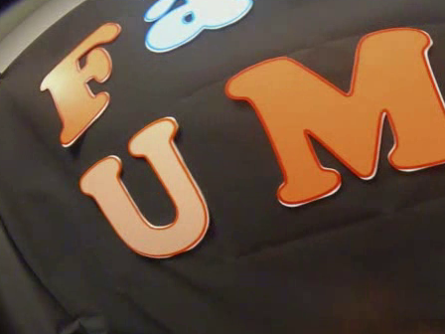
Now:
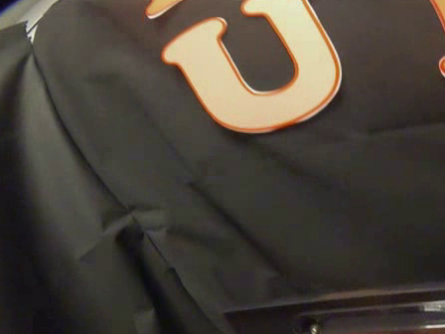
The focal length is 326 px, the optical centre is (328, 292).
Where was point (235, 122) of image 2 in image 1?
[143, 249]
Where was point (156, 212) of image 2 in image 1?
[96, 318]
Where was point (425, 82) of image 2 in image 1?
[270, 208]
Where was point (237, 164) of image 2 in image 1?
[150, 280]
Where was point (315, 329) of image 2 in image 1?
out of view
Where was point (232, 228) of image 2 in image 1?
[157, 326]
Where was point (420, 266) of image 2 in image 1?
out of view
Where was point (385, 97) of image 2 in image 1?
[244, 226]
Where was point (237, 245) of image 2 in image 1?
out of view
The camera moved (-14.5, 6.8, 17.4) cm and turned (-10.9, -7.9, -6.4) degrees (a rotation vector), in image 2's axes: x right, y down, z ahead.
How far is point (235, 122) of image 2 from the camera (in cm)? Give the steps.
Match in image 1: (143, 249)
Lens distortion: too large to triangulate
Depth ≈ 49.9 cm
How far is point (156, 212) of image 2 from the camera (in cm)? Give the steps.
Match in image 1: (96, 318)
Lens distortion: too large to triangulate
Depth ≈ 62.8 cm
